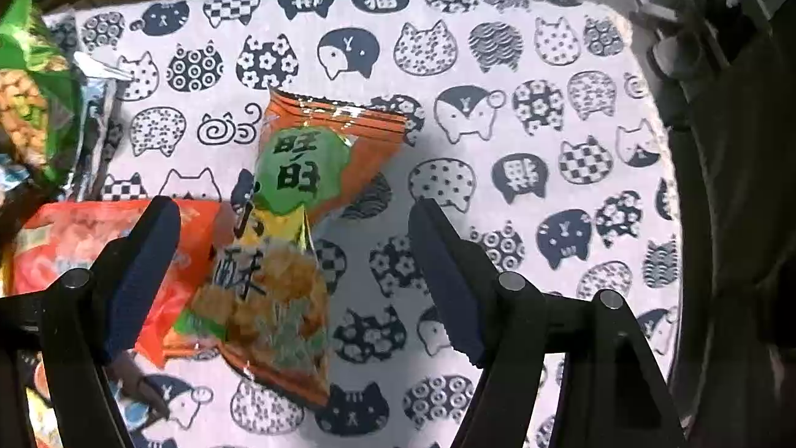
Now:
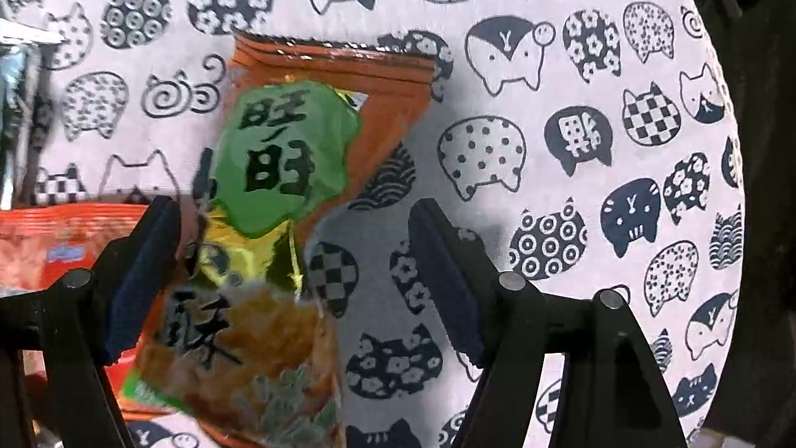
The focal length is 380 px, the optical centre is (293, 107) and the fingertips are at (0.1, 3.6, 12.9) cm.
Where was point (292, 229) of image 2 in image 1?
[304, 212]
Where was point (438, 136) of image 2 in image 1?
[408, 171]
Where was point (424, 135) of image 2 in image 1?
[398, 169]
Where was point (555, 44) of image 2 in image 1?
[506, 106]
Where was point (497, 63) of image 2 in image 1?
[457, 120]
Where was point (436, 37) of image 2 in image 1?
[413, 100]
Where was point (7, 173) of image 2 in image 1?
[85, 174]
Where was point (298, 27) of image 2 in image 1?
[315, 88]
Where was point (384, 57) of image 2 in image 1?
[374, 114]
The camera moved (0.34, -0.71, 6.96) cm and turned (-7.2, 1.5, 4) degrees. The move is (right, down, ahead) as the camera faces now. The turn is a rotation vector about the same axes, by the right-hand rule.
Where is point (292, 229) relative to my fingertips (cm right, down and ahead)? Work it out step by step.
Same point in image 1: (304, 212)
Lens distortion: small
With the camera's turn undone = (304, 212) rotated by (7.2, -1.5, -4) degrees = (299, 161)
Parallax in y = 161 - 229 = -68 px
Pixels from centre = 161 - 107 = 54 px
Depth = (focal length · move down - pixels from centre · move ahead) / parallax = (380 · (-0.71) - 54 · 6.96) / (-68) = (-269.8 - 375.84) / (-68) = -645.64 / (-68) = 9.5 cm
Right of the camera ≈ 0.0 cm
Down from the camera ≈ 3.2 cm
Offset = (right, down, depth) - fingertips = (0.0, 3.2, 9.5) - (0.1, 3.6, 12.9) = (-0.1, -0.4, -3.4) cm
Would closing now pinch that exact spot? maybe
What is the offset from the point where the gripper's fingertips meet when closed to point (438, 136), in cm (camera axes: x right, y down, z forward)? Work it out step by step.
Same point in image 1: (408, 171)
Lens distortion: small
With the camera's turn undone = (408, 171) rotated by (7.2, -1.5, -4) degrees = (398, 115)
Parallax in x = 398 - 438 = -40 px
Pixels from centre = 398 - 293 = 105 px
Depth = (focal length · move right - pixels from centre · move ahead) / parallax = (380 · 0.34 - 105 · 6.96) / (-40) = (129.2 - 730.8) / (-40) = -601.6 / (-40) = 15.0 cm
Right of the camera ≈ 6.1 cm
Down from the camera ≈ 1.2 cm
Offset = (right, down, depth) - fingertips = (6.1, 1.2, 15.0) - (0.1, 3.6, 12.9) = (6.0, -2.4, 2.1) cm
Would closing now pinch that exact spot? no
